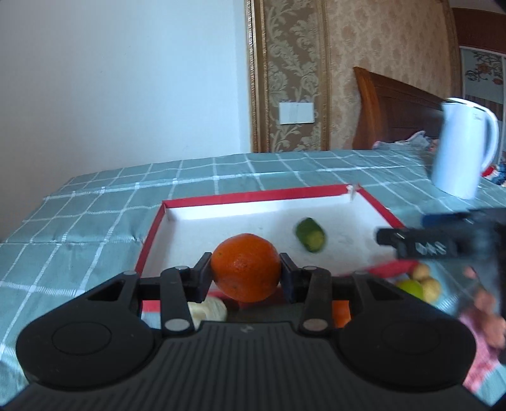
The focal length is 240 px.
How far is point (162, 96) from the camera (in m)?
0.74
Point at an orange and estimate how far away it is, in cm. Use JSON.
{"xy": [246, 267], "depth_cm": 11.9}
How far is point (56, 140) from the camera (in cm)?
62.7
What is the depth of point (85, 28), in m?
0.51
